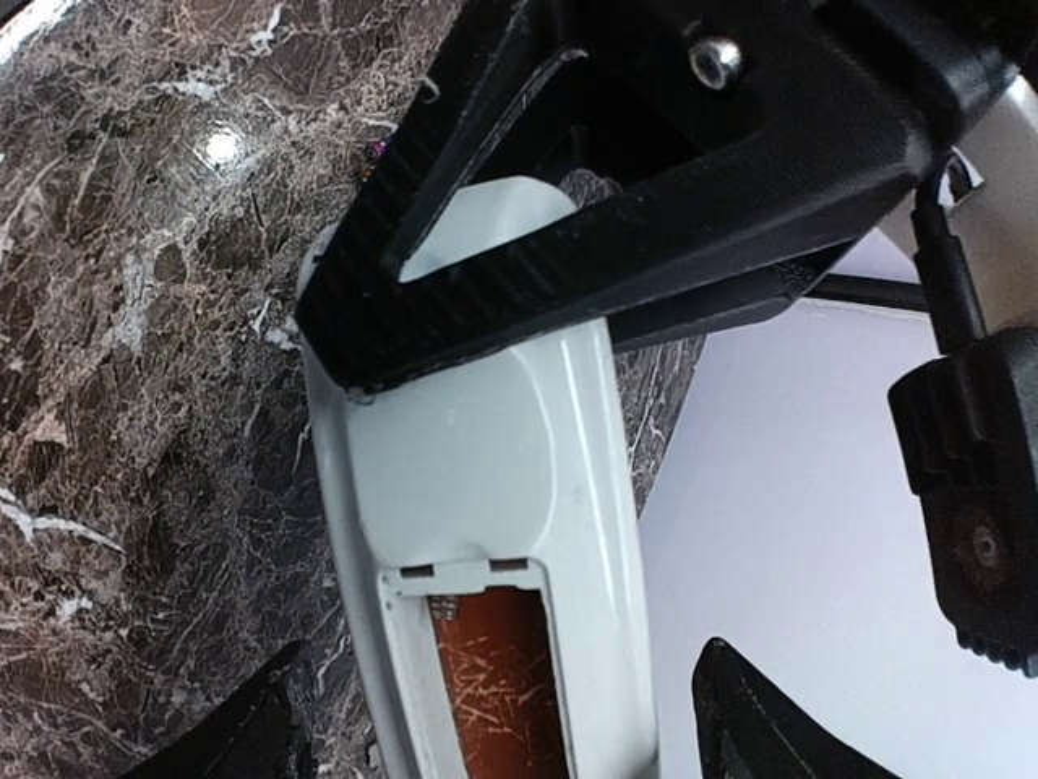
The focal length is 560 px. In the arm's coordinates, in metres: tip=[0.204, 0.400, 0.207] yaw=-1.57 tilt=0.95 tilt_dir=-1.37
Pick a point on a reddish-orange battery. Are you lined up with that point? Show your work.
Reddish-orange battery: at (501, 690)
Going straight down, the gripper lands at: (146, 441)
Error right in the picture ≈ -0.010 m, ignoring height (the point only appears right of the landing spot because of the viewpoint)
Error up in the picture ≈ 0.009 m, ignoring height (the point only appears below the landing spot because of the viewpoint)
Picture right, in the arm's axes = (cos(yaw), sin(yaw)) = (cos(-1.57), sin(-1.57)) = (0.001, -1.000)
Picture up, in the arm's axes = (-sin(yaw), cos(yaw)) = (1.000, 0.001)
Move = error right · picture right + error up · picture up = -0.010 · (0.001, -1.000) + 0.009 · (1.000, 0.001) = (0.009, 0.010) m
New position = tip + move = (0.204, 0.400) + (0.009, 0.010) = (0.213, 0.410) m
Length of the move = √(0.009² + 0.010²) = 0.013 m
Lined up (within 0.02 m)? 0.013 < 0.02, so yes
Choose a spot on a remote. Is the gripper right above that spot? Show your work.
Remote: at (487, 438)
Going straight down, the gripper lands at: (146, 441)
Error right in the picture ≈ -0.007 m, ignoring height (the point only appears right of the landing spot because of the viewpoint)
Error up in the picture ≈ 0.049 m
Picture right, in the arm's axes = (cos(yaw), sin(yaw)) = (cos(-1.57), sin(-1.57)) = (0.001, -1.000)
Picture up, in the arm's axes = (-sin(yaw), cos(yaw)) = (1.000, 0.001)
Move = error right · picture right + error up · picture up = -0.007 · (0.001, -1.000) + 0.049 · (1.000, 0.001) = (0.049, 0.007) m
New position = tip + move = (0.204, 0.400) + (0.049, 0.007) = (0.253, 0.407) m
Length of the move = √(0.049² + 0.007²) = 0.049 m
Lined up (within 0.02 m)? 0.049 ≥ 0.02, so no
